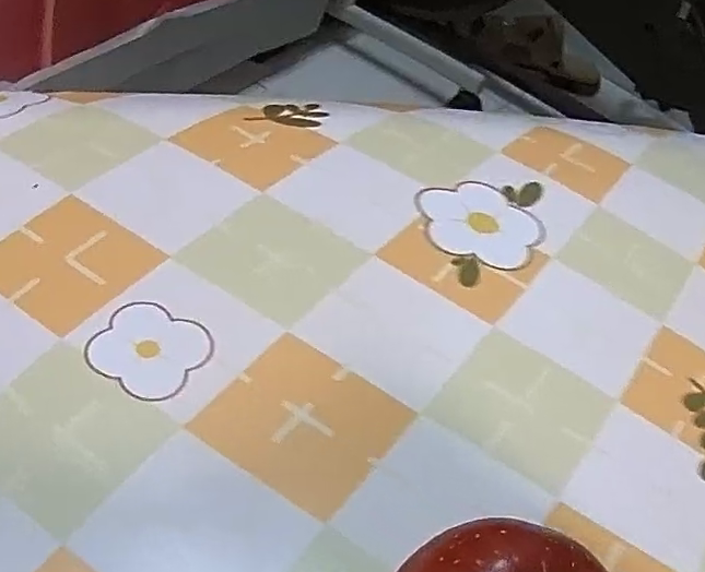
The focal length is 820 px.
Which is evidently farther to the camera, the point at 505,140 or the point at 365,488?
the point at 505,140

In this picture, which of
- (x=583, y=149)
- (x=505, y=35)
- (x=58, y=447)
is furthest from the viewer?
(x=505, y=35)

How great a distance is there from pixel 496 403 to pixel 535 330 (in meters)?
0.044

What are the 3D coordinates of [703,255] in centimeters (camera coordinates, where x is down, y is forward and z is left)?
(-1.8, 37.1, -16.8)

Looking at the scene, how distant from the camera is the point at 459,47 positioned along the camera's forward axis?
1.359 m

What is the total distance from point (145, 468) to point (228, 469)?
26mm

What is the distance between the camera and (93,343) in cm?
26.8

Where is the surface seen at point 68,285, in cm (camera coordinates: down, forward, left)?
(-0.2, 28.3, 10.2)

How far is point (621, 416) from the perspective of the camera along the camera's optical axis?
0.950ft

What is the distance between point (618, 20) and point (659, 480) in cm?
106.1

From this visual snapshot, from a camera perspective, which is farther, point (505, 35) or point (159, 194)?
point (505, 35)

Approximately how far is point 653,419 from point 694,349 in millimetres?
50

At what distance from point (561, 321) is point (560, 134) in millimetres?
143

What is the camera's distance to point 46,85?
856mm

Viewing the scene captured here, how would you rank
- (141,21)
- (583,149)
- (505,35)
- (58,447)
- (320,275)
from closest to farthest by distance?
(58,447)
(320,275)
(583,149)
(141,21)
(505,35)

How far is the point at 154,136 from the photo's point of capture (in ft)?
1.155

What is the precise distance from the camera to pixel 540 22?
1.336 meters

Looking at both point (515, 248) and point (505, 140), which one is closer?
point (515, 248)

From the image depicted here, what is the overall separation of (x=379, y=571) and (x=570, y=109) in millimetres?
1230

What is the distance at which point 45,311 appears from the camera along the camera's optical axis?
0.895 ft

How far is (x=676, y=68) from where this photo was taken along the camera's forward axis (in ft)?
3.721

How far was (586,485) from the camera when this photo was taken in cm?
26.5

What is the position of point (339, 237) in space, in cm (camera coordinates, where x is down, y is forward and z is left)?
(-1.9, 32.7, 0.5)
